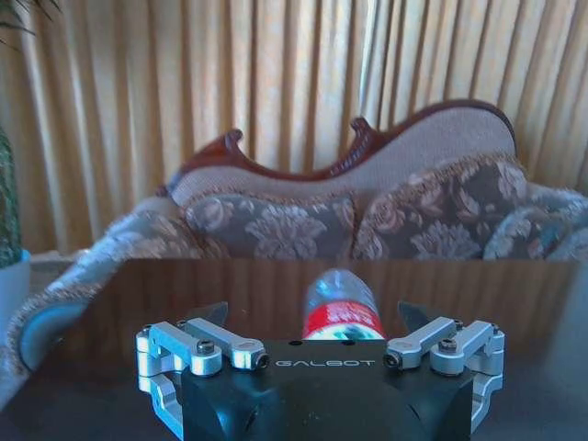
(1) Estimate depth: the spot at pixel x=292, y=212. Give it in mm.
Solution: Its depth is about 1458 mm.
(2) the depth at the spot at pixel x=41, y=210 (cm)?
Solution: Somewhere near 207.7 cm.
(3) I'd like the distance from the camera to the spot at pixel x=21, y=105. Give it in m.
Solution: About 1.901 m.
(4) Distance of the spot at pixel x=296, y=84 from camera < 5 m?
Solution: Yes
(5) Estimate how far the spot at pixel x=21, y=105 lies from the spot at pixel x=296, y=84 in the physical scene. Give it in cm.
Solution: About 147.0 cm apart.
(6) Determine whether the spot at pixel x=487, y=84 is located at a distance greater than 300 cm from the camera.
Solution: No
